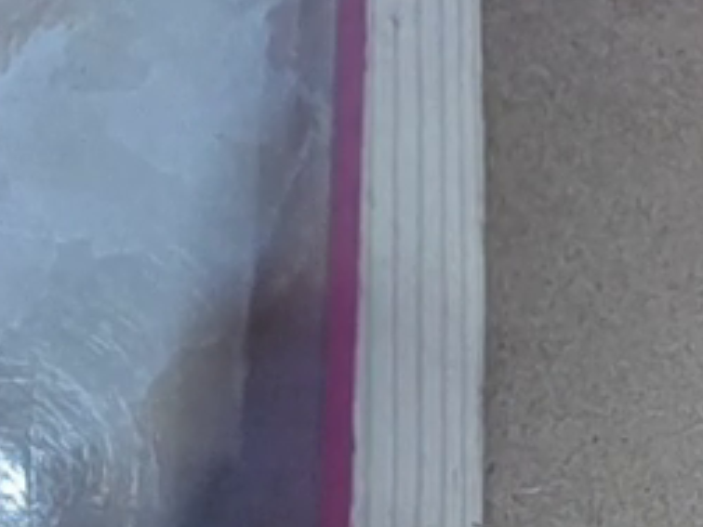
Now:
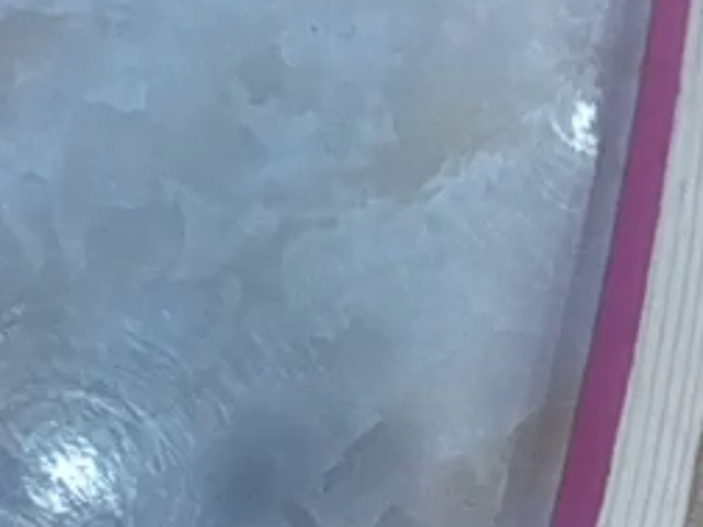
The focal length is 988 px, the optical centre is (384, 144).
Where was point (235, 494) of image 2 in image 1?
out of view
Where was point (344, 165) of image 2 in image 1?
out of view
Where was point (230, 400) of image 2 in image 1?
out of view
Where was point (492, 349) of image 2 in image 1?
[94, 287]
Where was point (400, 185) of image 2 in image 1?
out of view
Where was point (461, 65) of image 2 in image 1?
out of view
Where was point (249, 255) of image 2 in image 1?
out of view
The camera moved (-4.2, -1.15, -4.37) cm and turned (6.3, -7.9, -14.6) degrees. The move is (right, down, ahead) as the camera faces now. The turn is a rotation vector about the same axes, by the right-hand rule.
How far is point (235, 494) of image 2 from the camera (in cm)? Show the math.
Match in image 1: out of view, so can't triangulate
Estimated depth: about 14.5 cm
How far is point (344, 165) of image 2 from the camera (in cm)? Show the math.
Match in image 1: out of view, so can't triangulate
Estimated depth: about 16.8 cm
